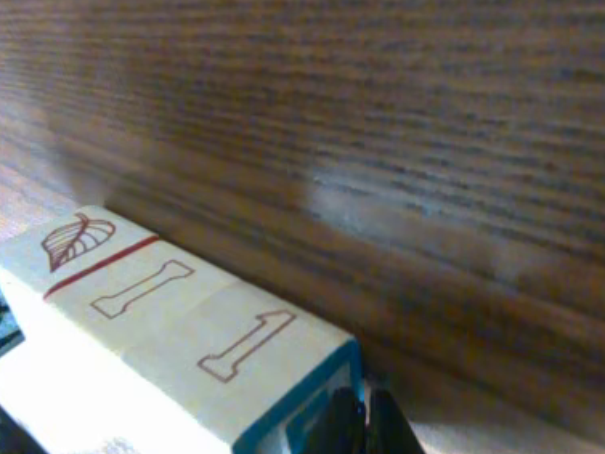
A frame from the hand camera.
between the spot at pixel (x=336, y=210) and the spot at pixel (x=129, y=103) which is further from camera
the spot at pixel (x=129, y=103)
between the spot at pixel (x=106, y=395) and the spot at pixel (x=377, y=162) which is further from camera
the spot at pixel (x=106, y=395)
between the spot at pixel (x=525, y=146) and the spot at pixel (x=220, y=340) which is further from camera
the spot at pixel (x=220, y=340)
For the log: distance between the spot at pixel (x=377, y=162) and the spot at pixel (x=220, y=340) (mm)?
about 45 mm
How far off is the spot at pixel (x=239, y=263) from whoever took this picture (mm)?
about 114 mm
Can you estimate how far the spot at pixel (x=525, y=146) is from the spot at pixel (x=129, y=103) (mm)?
about 89 mm
